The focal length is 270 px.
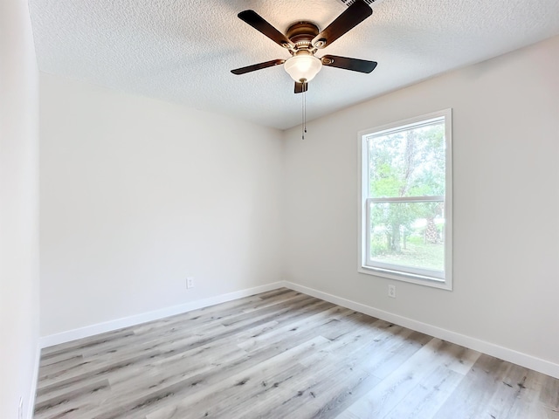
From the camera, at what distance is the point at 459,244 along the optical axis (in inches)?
94.9

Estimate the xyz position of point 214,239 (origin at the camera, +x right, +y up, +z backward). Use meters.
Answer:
(-0.85, -0.39, -3.50)

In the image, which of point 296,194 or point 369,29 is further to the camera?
point 296,194

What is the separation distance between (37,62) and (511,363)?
4.54 m

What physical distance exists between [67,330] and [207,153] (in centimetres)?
233

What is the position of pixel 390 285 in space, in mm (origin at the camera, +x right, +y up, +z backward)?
(1207, -828, -2904)

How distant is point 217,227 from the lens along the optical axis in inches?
139

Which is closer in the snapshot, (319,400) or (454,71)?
(319,400)

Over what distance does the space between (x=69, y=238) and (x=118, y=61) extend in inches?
65.5

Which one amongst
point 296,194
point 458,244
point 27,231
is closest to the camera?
point 27,231

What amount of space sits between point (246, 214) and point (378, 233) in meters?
1.78

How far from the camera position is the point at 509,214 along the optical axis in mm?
2148

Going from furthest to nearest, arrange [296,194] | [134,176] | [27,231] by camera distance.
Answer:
[296,194] > [134,176] > [27,231]

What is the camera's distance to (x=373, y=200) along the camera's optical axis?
3131mm

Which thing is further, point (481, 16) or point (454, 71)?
point (454, 71)

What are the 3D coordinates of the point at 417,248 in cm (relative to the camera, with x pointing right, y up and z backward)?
(142, -40, -275)

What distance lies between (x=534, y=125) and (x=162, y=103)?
3475 millimetres

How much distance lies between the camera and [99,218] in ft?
8.79

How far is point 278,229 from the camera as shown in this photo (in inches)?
165

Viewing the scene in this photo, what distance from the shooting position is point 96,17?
1.72m

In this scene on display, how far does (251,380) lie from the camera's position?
1957 millimetres

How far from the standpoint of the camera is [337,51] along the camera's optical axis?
2.13 m

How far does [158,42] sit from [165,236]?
1.96 m
